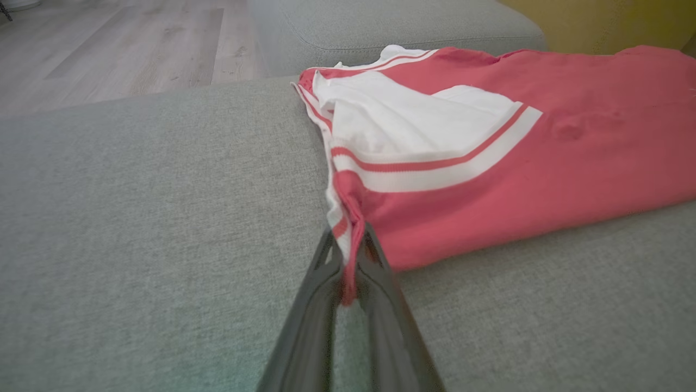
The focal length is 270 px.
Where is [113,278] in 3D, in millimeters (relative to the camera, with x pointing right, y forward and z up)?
(-102, 111, -31)

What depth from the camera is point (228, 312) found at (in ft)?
0.338

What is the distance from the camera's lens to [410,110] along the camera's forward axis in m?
0.182

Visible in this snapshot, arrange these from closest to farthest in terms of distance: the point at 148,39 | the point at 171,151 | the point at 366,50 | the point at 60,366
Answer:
the point at 60,366, the point at 171,151, the point at 366,50, the point at 148,39

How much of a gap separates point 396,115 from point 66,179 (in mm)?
208

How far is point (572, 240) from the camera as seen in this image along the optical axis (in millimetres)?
128

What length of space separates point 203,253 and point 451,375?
113 millimetres

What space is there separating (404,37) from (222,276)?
48.8cm

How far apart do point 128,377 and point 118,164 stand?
0.132 metres

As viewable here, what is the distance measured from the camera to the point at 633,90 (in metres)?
0.223

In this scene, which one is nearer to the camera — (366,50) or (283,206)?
(283,206)

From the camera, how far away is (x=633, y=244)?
0.127 metres

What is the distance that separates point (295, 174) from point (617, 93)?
0.282m

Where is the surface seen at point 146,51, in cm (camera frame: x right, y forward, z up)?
(-97.5, 123.0, 75.4)

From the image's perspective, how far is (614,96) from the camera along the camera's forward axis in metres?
0.214

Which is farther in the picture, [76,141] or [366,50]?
[366,50]

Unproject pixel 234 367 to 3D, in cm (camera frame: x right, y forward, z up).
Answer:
(-4.0, 9.2, -5.6)

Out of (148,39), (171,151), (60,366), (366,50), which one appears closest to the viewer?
(60,366)

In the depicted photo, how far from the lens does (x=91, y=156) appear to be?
16.9 cm

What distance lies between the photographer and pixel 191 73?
1.087 metres

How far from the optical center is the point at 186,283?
11.0cm

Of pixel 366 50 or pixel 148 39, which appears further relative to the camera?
pixel 148 39

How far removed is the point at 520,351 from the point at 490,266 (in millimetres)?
35
